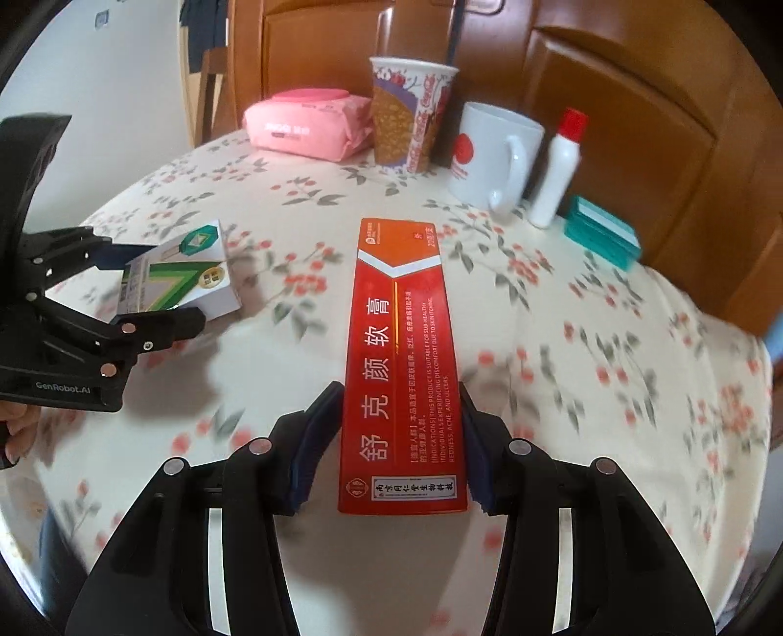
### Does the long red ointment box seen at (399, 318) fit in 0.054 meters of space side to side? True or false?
true

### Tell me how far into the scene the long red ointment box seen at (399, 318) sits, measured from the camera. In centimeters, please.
about 11.3 centimeters

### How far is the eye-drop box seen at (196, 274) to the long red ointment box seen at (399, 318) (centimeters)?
about 11.4 centimeters

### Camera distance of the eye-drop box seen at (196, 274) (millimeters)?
about 139 millimeters

